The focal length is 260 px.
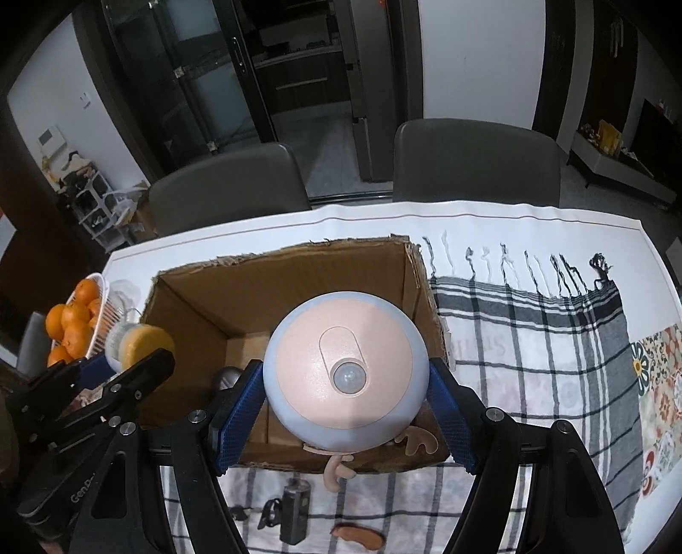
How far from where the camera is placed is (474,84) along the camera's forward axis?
2.492 feet

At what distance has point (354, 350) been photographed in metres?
0.096

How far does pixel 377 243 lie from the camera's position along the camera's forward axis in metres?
0.184

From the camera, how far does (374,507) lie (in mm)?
203

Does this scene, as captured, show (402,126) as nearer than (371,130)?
Yes

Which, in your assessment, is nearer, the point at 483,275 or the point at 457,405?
the point at 457,405

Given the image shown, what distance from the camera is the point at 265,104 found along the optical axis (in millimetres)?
1006

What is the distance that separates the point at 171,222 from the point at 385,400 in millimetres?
590

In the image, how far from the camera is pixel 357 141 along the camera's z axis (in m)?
1.356

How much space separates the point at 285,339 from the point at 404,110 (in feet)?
4.223

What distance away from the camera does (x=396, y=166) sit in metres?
0.423

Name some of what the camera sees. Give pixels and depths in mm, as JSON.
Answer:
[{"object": "black key fob", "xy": [294, 507], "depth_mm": 192}, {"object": "checked cloth", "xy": [533, 341], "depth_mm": 266}, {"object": "round night light", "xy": [345, 370], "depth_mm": 93}]

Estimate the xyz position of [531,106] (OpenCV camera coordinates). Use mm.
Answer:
(892, -895, 767)

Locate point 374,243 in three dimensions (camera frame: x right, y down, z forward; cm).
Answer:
(2.1, -3.6, 18.5)

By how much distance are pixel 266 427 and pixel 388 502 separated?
15.8cm

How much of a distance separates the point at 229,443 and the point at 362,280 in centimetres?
17.1

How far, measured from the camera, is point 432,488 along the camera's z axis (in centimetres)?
20.5
